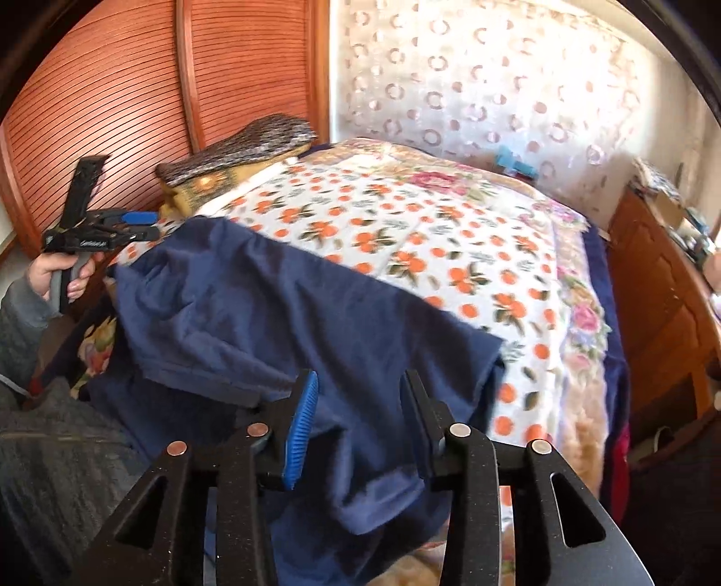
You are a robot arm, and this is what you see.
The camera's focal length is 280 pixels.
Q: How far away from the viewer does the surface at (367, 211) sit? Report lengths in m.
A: 0.411 m
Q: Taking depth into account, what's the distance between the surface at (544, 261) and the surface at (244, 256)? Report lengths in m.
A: 0.417 m
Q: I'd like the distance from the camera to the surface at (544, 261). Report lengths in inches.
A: 13.8 in
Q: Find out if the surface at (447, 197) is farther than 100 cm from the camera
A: No
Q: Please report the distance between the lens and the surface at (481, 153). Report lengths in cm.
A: 168.1 cm
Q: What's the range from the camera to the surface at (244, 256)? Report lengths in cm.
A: 30.8 cm
